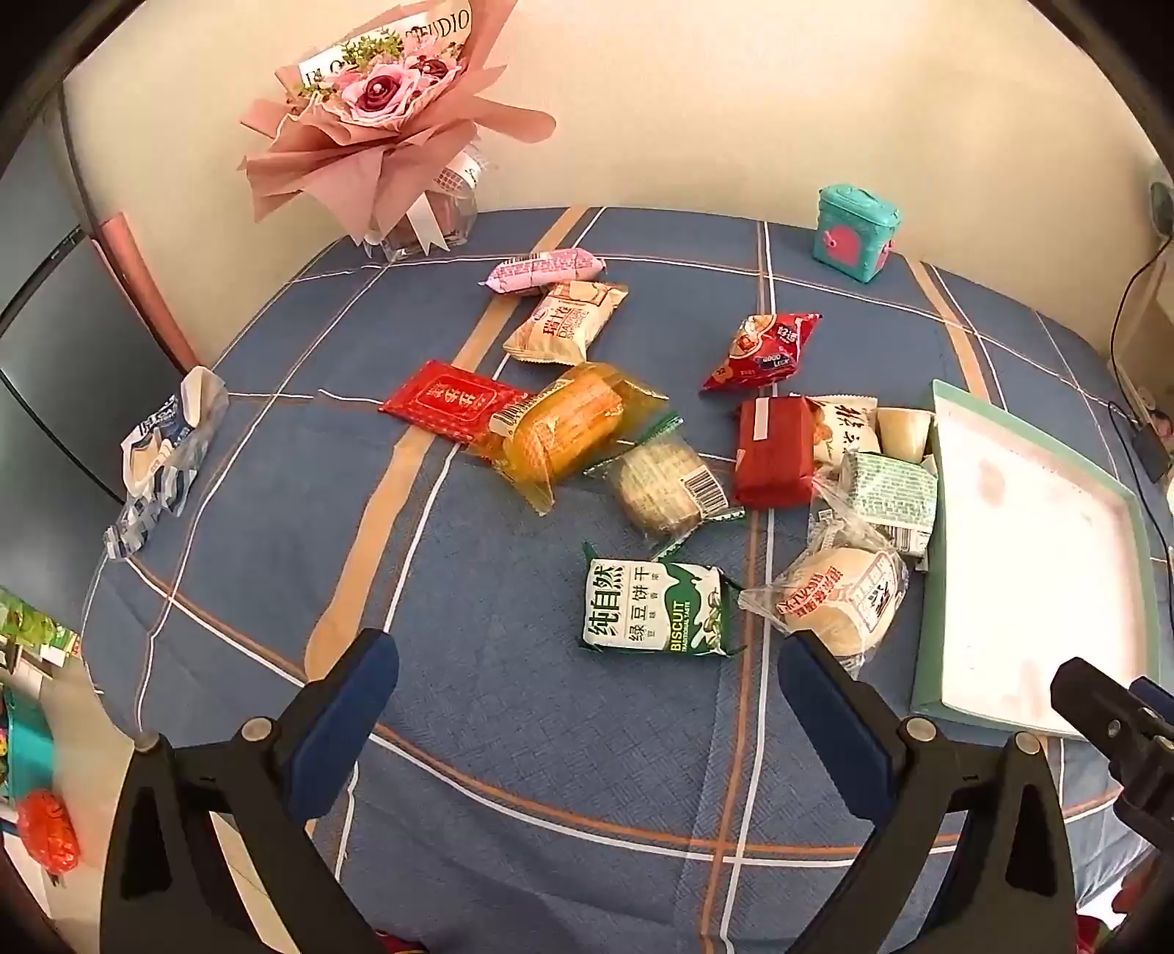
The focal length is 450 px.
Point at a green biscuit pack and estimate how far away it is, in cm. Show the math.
Pixel: (642, 604)
Endpoints: (658, 651), (663, 560)
Apparent size = √((663 − 658)² + (651 − 560)²) = 91 px
Real size ≈ 4.1 cm
Depth = focal length × real size ÷ apparent size = 450 × 4.1 ÷ 91 = 20.3 cm
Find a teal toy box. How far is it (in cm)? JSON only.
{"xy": [858, 223], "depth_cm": 31.3}
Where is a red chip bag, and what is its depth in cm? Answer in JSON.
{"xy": [768, 343], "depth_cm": 25.1}
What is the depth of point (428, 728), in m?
0.195
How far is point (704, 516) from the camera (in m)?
0.227
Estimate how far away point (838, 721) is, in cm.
7.1
